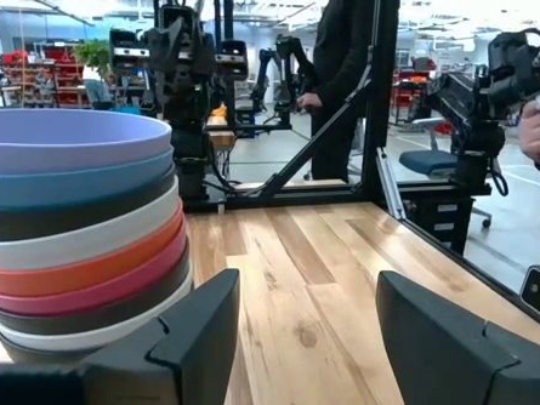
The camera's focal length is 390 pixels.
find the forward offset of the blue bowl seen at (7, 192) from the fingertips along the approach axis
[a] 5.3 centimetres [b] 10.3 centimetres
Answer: [b]
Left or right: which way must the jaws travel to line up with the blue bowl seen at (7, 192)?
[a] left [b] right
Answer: [a]
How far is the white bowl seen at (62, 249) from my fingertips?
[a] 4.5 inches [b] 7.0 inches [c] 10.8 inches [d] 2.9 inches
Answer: [b]
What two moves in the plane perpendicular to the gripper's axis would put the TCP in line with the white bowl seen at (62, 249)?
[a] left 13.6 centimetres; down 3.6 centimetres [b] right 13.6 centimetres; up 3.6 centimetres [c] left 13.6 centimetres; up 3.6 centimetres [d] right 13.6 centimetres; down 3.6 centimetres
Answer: [a]
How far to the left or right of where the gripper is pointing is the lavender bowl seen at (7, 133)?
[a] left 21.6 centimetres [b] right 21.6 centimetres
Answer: [a]
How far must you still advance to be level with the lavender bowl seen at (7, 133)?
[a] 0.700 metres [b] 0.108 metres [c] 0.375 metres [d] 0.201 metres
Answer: [d]
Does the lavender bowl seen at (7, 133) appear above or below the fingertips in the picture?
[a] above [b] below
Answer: [a]
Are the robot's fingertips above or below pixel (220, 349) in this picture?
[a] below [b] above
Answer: [b]
